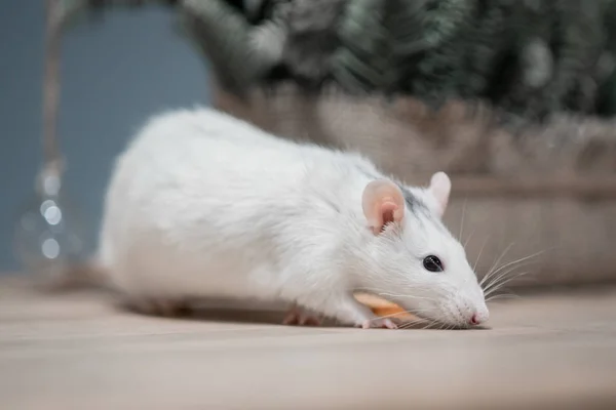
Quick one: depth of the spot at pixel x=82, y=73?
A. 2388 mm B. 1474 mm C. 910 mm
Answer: C.
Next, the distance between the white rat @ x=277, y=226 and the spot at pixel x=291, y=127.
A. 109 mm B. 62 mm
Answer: A.
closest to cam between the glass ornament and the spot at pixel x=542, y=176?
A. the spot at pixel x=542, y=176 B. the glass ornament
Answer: A.
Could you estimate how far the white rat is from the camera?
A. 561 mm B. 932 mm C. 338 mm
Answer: A.
